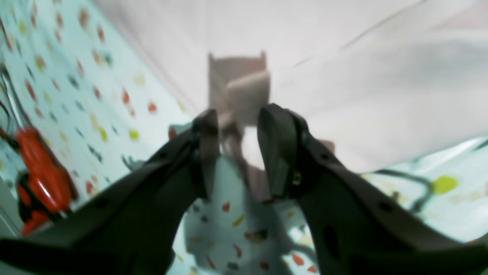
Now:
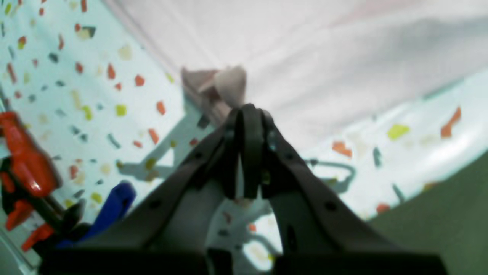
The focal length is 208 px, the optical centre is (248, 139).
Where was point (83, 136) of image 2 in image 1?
[99, 156]
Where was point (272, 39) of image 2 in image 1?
[294, 71]
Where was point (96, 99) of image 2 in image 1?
[111, 121]
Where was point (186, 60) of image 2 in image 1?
[200, 89]
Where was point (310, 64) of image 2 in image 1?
[338, 100]
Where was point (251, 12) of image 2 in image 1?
[272, 40]
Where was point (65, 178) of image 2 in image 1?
[83, 194]
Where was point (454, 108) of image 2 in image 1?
out of view
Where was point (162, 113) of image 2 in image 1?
hidden
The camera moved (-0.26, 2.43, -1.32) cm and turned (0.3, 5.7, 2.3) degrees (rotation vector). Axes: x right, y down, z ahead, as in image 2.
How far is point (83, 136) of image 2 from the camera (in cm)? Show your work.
Match in image 1: (99, 156)
Lens distortion: small
Corrected for the turn = (99, 156) rotated by (-0.3, -5.7, -2.3) degrees = (66, 165)
Parallax in y = 165 - 136 = 29 px
Pixels from centre = 165 - 139 = 26 px
Depth = (focal length × move down - pixels from centre × move ahead) / parallax = (208 × 2.43 - 26 × (-1.32)) / 29 = (505.44 - (-34.32)) / 29 = 539.76 / 29 = 18.6 cm
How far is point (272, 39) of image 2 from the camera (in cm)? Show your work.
Match in image 1: (294, 71)
Lens distortion: small
Corrected for the turn = (294, 71) rotated by (-0.3, -5.7, -2.3) degrees = (270, 72)
Parallax in y = 72 - 39 = 33 px
Pixels from centre = 72 - 139 = -67 px
Depth = (focal length × move down - pixels from centre × move ahead) / parallax = (208 × 2.43 - (-67) × (-1.32)) / 33 = (505.44 - 88.44) / 33 = 417 / 33 = 12.6 cm
